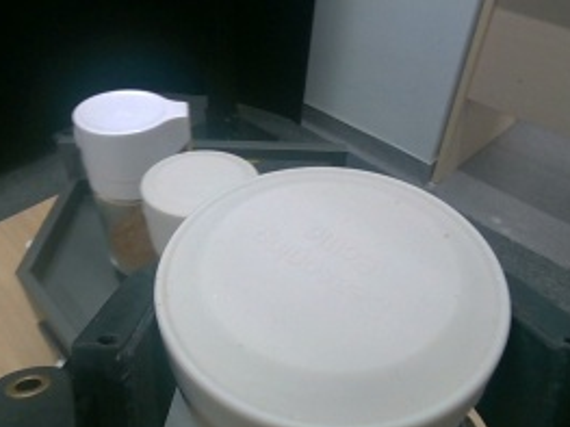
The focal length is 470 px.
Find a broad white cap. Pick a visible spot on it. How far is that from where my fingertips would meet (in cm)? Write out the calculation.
Where the fingertips would meet: at (311, 289), depth ≈ 11.2 cm
Broad white cap: at (334, 293), depth ≈ 7.5 cm
Ahead = object depth - fingertip depth = 7.5 - 11.2 = -3.7 cm
Right of the fingertips ≈ 0.1 cm
Down from the fingertips ≈ -0.1 cm
Straight-line distance = √(ahead² + right² + down²) = √((-3.7)² + 0.1² + (-0.1)²) = 3.7 cm
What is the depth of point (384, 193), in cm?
9.0
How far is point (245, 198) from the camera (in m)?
0.09
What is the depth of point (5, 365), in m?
0.51
